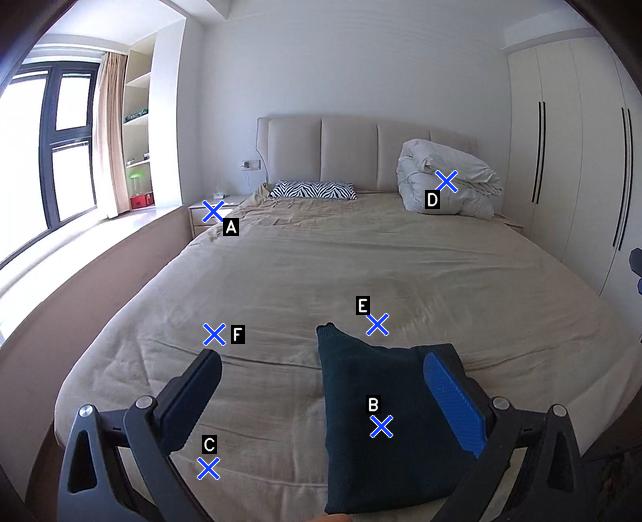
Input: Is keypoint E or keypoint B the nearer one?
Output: keypoint B
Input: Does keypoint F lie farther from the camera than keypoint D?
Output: no
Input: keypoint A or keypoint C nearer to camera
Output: keypoint C
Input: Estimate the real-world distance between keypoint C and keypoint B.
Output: 23.0 cm
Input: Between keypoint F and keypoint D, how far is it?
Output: 143.4 cm
